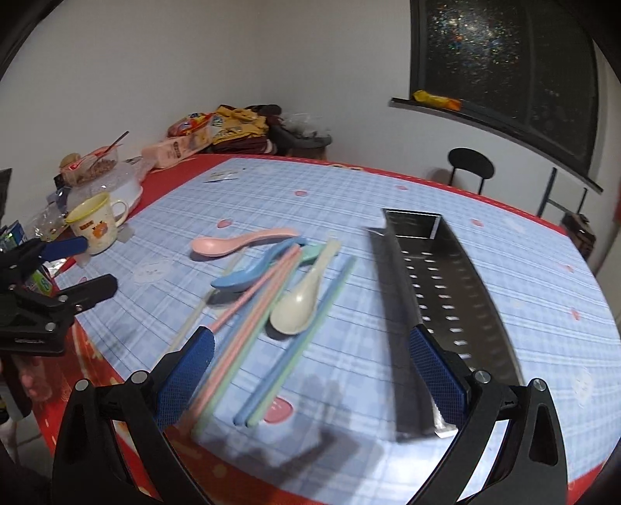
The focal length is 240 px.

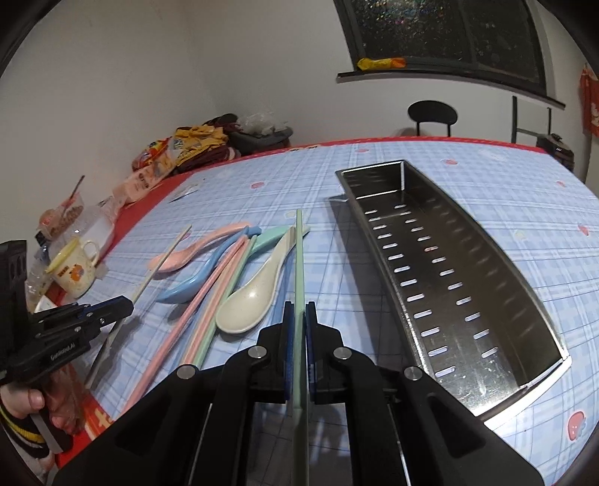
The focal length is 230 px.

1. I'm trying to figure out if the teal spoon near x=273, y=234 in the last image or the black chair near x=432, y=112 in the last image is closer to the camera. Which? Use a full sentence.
Of the teal spoon near x=273, y=234 in the last image and the black chair near x=432, y=112 in the last image, the lower depth value goes to the teal spoon.
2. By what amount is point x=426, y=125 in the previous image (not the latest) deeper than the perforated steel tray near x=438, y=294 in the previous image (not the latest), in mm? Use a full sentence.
The front-to-back separation from the perforated steel tray near x=438, y=294 in the previous image (not the latest) back to point x=426, y=125 in the previous image (not the latest) is 751 millimetres.
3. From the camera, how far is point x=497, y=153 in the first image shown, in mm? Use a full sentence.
In camera coordinates, point x=497, y=153 in the first image shown has a depth of 900 millimetres.
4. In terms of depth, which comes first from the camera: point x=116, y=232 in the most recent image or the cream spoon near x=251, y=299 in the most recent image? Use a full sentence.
Depth-wise, of point x=116, y=232 in the most recent image and the cream spoon near x=251, y=299 in the most recent image, the nearer is the cream spoon near x=251, y=299 in the most recent image.
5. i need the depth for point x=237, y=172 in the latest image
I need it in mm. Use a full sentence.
Point x=237, y=172 in the latest image lies at roughly 511 millimetres from the camera.
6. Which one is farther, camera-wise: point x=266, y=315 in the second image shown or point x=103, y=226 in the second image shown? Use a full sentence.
Depth comparison of point x=266, y=315 in the second image shown and point x=103, y=226 in the second image shown: the farther is point x=103, y=226 in the second image shown.
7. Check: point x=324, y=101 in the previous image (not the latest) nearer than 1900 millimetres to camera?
Yes.
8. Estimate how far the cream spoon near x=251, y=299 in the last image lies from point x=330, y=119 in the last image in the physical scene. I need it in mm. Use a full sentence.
Point x=330, y=119 in the last image and the cream spoon near x=251, y=299 in the last image are 1211 millimetres apart.
